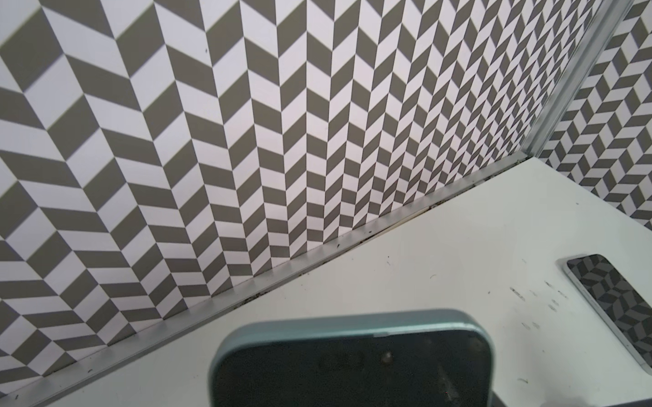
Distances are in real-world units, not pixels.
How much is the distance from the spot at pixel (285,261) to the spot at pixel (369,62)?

Around 0.232 meters.

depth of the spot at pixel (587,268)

Around 0.393 meters.

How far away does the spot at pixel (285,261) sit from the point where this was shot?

Around 0.385 meters.

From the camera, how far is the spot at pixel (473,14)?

Around 0.337 meters.

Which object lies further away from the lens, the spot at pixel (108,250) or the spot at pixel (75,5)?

The spot at pixel (108,250).

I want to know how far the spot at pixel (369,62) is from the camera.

Around 0.292 meters.

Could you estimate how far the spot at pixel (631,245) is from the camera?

Around 0.447 meters.

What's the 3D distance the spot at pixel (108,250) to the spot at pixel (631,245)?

Around 0.671 meters.

